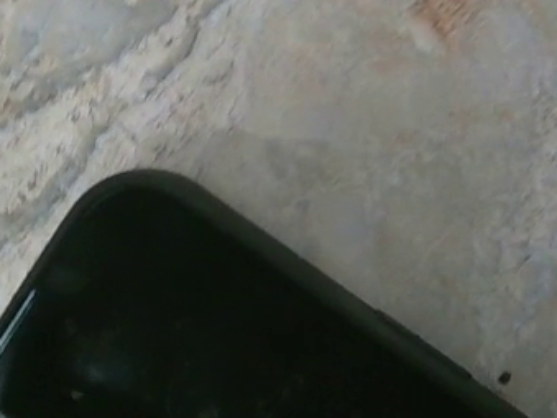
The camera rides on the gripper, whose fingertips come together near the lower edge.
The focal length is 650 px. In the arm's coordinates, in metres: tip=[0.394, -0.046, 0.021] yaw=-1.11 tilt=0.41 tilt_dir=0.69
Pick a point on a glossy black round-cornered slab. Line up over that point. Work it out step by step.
Glossy black round-cornered slab: pixel (234, 405)
Where the gripper would land: (288, 392)
Offset right in the picture ≈ -0.009 m
Offset up in the picture ≈ -0.002 m
Picture right, in the arm's axes = (cos(yaw), sin(yaw)) = (cos(-1.11), sin(-1.11)) = (0.445, -0.896)
Picture up, in the arm's axes = (-sin(yaw), cos(yaw)) = (0.896, 0.445)
Move = offset right × picture right + offset up × picture up = -0.009 × (0.445, -0.896) + (-0.002) × (0.896, 0.445) = (-0.006, 0.007) m
New position = tip + move = (0.394, -0.046) + (-0.006, 0.007) = (0.388, -0.039) m
Distance to move = √((-0.006)² + 0.007²) = 0.009 m
Already lined up (within 0.02 m)? 0.009 < 0.02, so yes
